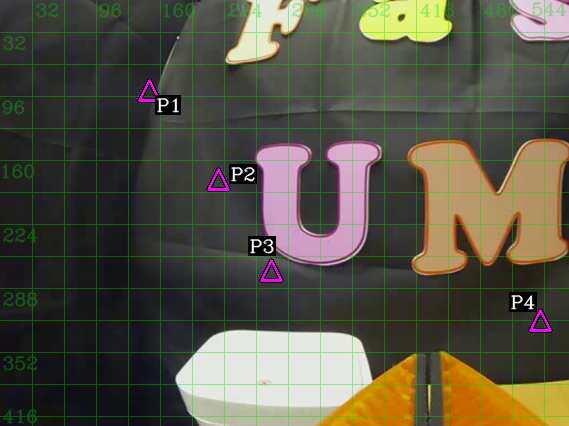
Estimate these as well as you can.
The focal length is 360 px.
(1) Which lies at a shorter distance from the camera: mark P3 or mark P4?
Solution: mark P4
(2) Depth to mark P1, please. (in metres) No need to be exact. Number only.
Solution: 0.98
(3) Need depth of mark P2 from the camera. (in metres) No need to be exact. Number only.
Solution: 0.89
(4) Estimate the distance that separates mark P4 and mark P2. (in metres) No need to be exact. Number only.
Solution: 0.83
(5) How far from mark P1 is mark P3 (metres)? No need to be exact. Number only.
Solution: 0.70
